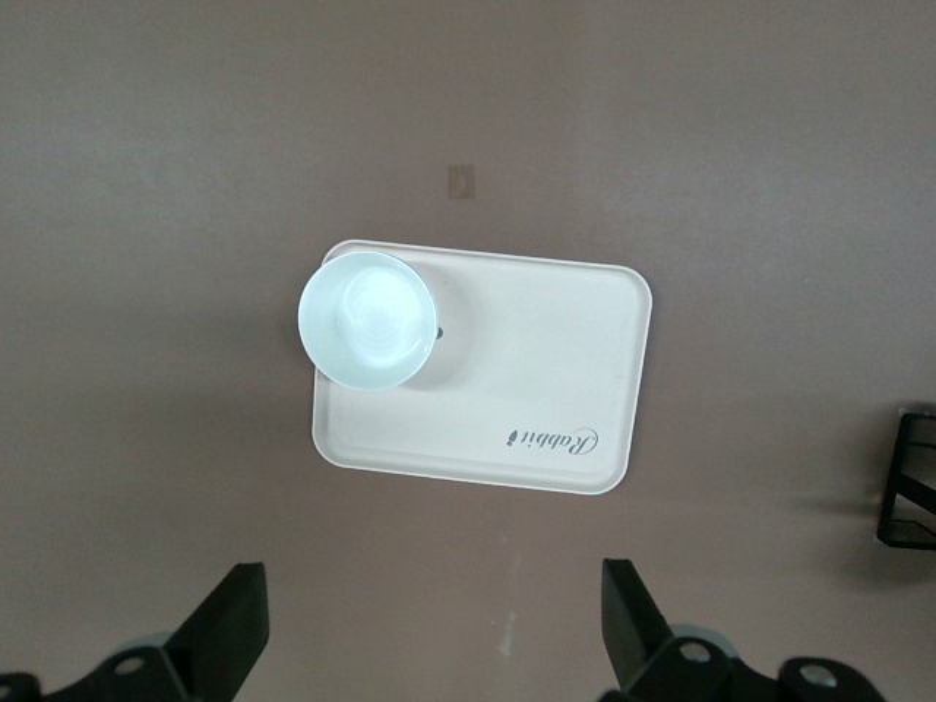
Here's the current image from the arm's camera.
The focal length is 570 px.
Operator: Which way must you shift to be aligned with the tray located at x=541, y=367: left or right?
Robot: right
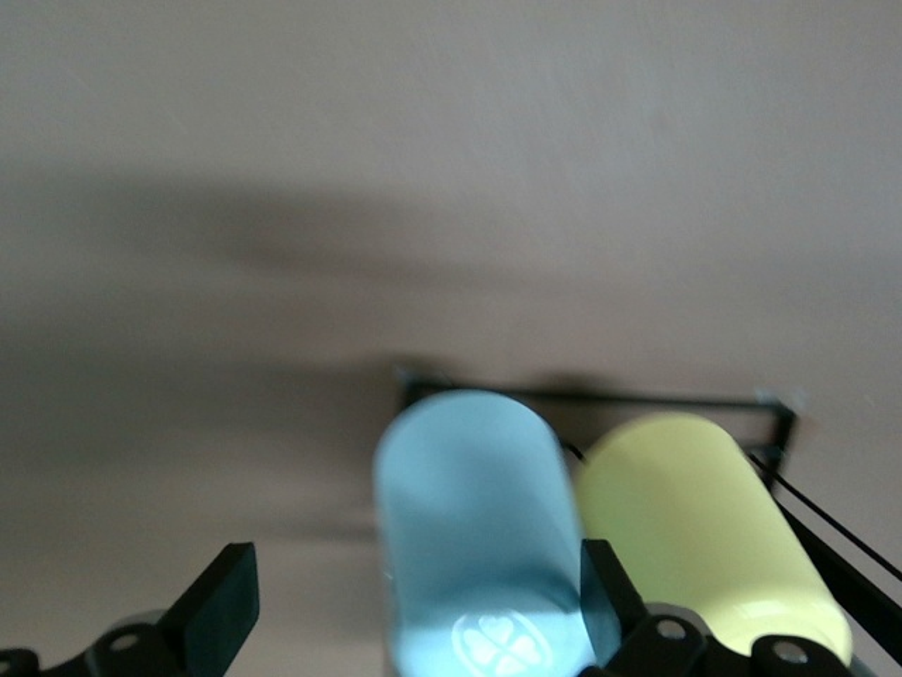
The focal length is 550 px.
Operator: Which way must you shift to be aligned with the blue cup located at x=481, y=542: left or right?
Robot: right
